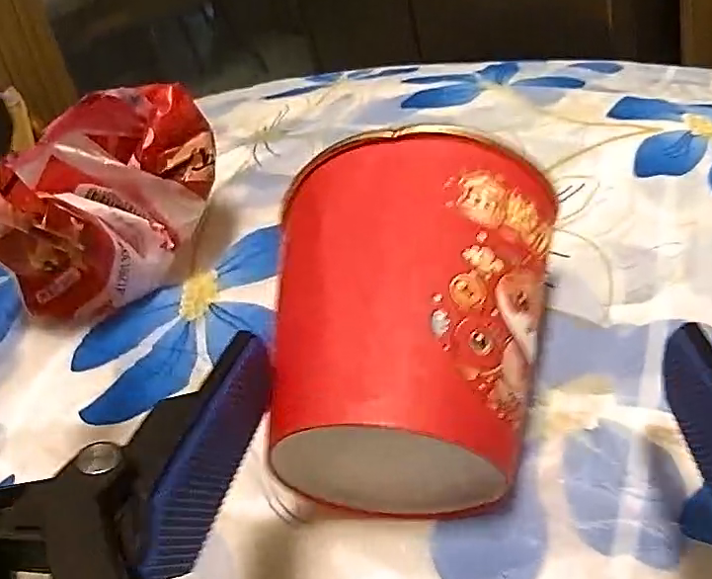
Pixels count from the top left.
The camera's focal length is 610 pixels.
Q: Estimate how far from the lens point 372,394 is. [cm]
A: 11.1 centimeters
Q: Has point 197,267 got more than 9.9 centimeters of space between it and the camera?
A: yes
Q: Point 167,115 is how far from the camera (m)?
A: 0.215 meters
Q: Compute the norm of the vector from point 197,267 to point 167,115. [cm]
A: 6.1 centimeters
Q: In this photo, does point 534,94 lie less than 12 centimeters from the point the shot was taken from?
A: no
